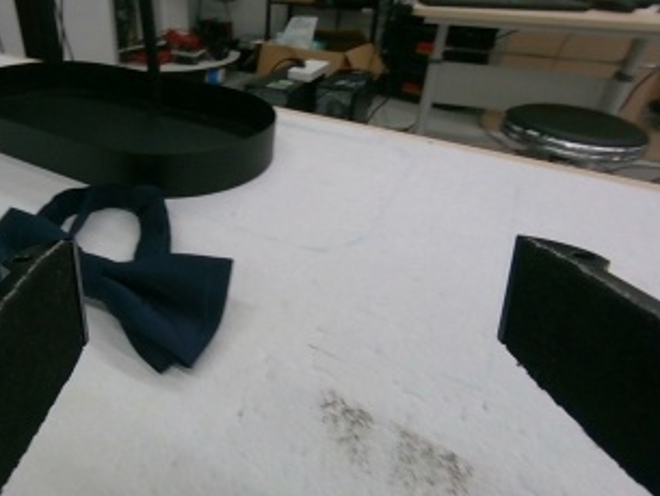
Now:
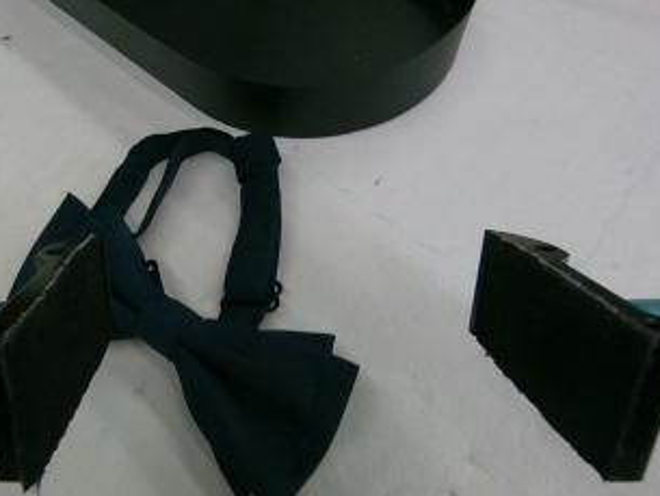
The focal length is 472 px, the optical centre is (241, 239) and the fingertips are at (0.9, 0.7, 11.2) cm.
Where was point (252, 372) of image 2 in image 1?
[162, 277]
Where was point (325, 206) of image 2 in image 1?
[200, 227]
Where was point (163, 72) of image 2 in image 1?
[69, 167]
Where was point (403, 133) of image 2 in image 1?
[247, 192]
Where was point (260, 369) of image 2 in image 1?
[168, 274]
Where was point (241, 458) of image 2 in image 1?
[159, 338]
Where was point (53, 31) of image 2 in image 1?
out of view
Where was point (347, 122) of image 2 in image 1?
[208, 183]
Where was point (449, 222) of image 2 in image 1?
[283, 226]
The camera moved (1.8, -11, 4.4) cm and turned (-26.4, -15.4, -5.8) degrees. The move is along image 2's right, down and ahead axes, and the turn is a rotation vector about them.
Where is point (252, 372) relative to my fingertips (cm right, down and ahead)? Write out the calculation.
Same point in image 1: (162, 277)
Lens distortion: small
Corrected for the turn = (162, 277) rotated by (26.4, 15.4, 5.8) degrees = (299, 48)
Parallax in y = 48 - 372 = -324 px
Pixels from centre = 48 - 239 = -191 px
Depth = (focal length * move down - pixels from centre * move ahead) / parallax = (472 * (-11) - (-191) * 4.4) / (-324) = (-5192 - (-840.4)) / (-324) = -4351.6 / (-324) = 13.4 cm
Right of the camera = (x - centre x) * depth / focal length = (252 - 241) * 13.4 / 472 = 0.3 cm
Down from the camera = (y - centre y) * depth / focal length = (372 - 239) * 13.4 / 472 = 3.8 cm
Offset = (right, down, depth) - fingertips = (0.3, 3.8, 13.4) - (0.9, 0.7, 11.2) = (-0.6, 3.1, 2.2) cm
Would closing now pinch that exact spot? no
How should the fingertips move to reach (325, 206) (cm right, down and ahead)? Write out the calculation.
Same point in image 1: (200, 227)
Lens distortion: small
Corrected for the turn = (200, 227) rotated by (26.4, 15.4, 5.8) degrees = (347, -11)
Parallax in y = -11 - 206 = -217 px
Pixels from centre = -11 - 239 = -250 px
Depth = (focal length * move down - pixels from centre * move ahead) / parallax = (472 * (-11) - (-250) * 4.4) / (-217) = (-5192 - (-1100)) / (-217) = -4092 / (-217) = 18.9 cm
Right of the camera = (x - centre x) * depth / focal length = (325 - 241) * 18.9 / 472 = 3.4 cm
Down from the camera = (y - centre y) * depth / focal length = (206 - 239) * 18.9 / 472 = -1.3 cm
Offset = (right, down, depth) - fingertips = (3.4, -1.3, 18.9) - (0.9, 0.7, 11.2) = (2.5, -2.0, 7.7) cm
Would closing now pinch that exact spot? no
